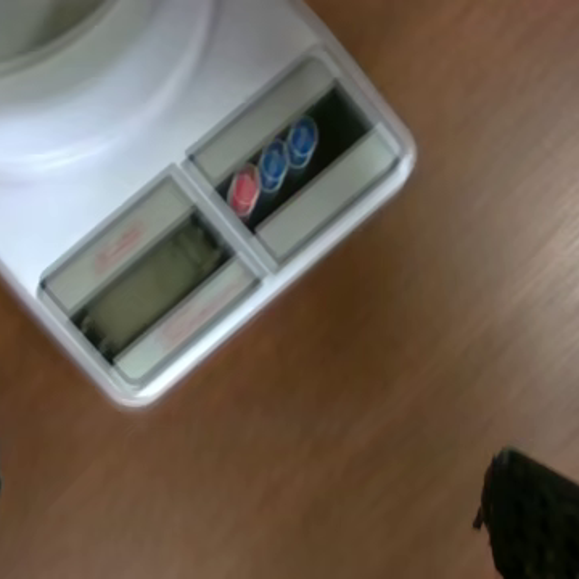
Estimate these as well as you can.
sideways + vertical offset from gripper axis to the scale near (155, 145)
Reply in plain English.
To line the gripper up with the scale near (155, 145) in its own frame, it should move 36 mm to the left and 34 mm up.
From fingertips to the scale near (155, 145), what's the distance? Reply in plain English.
From the fingertips, the distance to the scale near (155, 145) comes to 142 mm.
